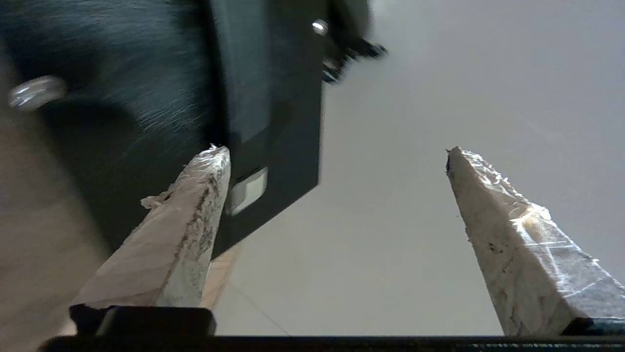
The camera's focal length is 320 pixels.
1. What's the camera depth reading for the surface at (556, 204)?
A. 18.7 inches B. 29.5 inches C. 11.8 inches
C
